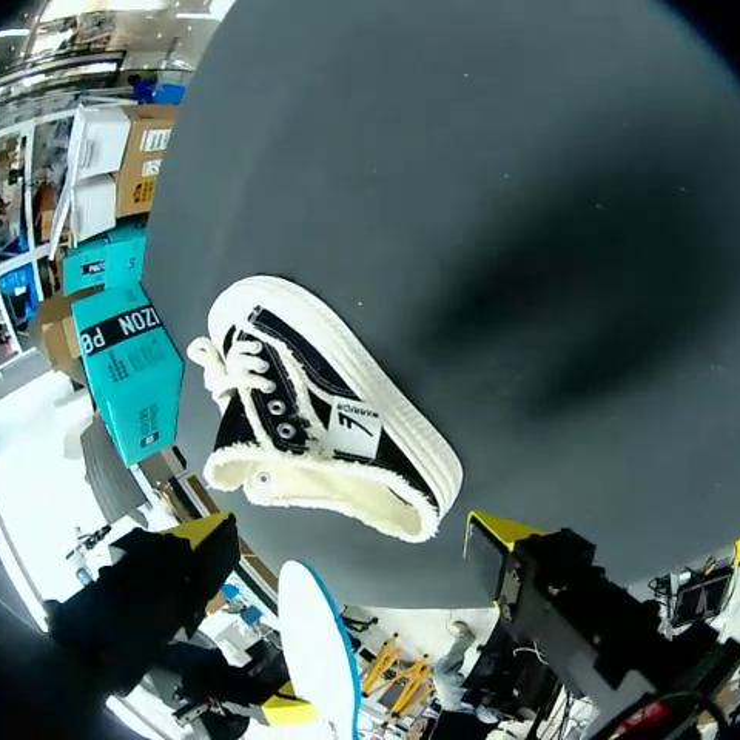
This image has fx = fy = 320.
<question>teleop here, will the shoe fit between the pads at 70 millimeters open?</question>
<answer>No</answer>
<question>Find the distance between the shoe at (327,413) and the insole at (319,649). I need it in millimetres. Reply in plain English.</question>
<answer>Looks like 163 millimeters.</answer>
